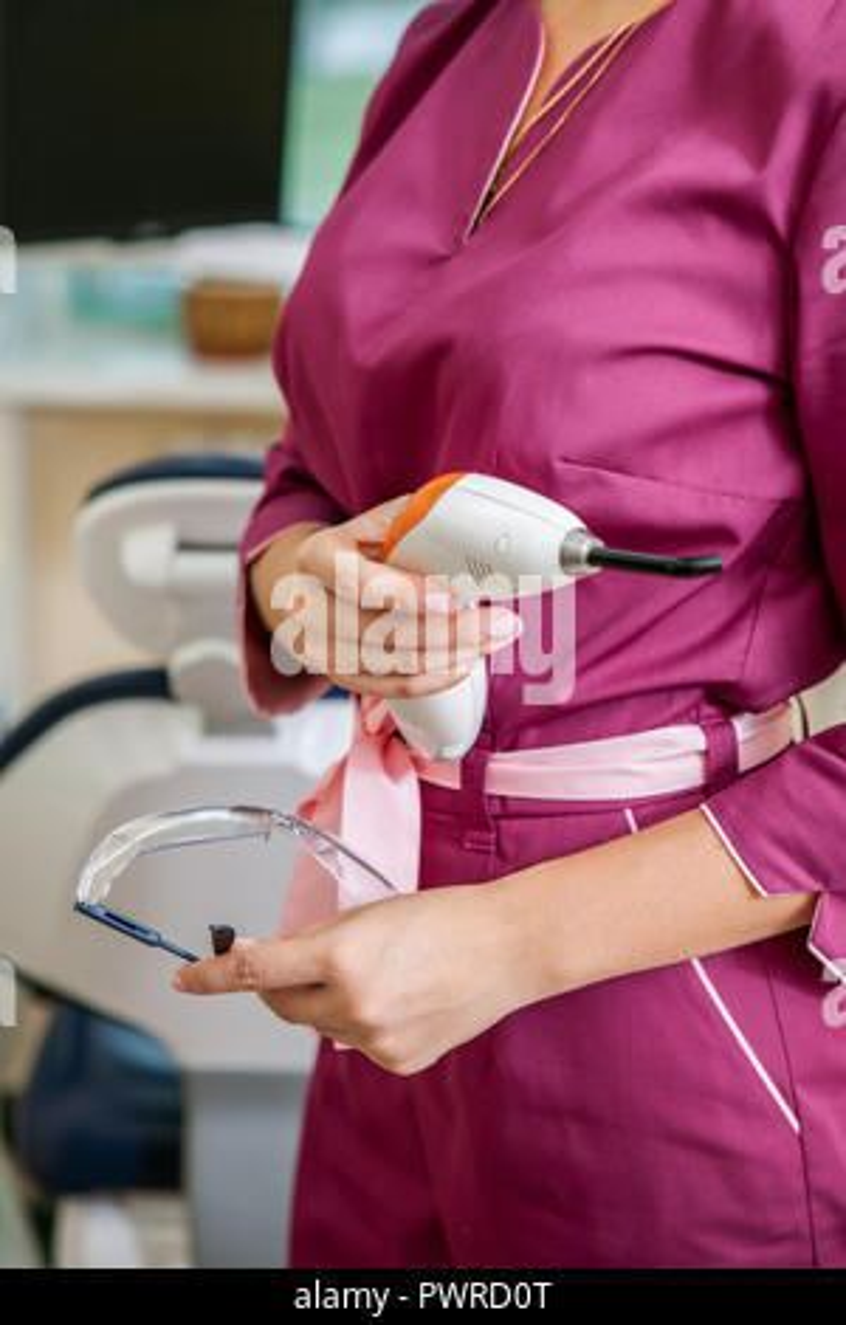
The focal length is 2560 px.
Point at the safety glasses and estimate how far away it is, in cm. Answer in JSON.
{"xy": [201, 835], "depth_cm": 137.1}
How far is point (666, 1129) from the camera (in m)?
1.310
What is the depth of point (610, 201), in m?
1.265
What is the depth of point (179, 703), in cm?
192.8
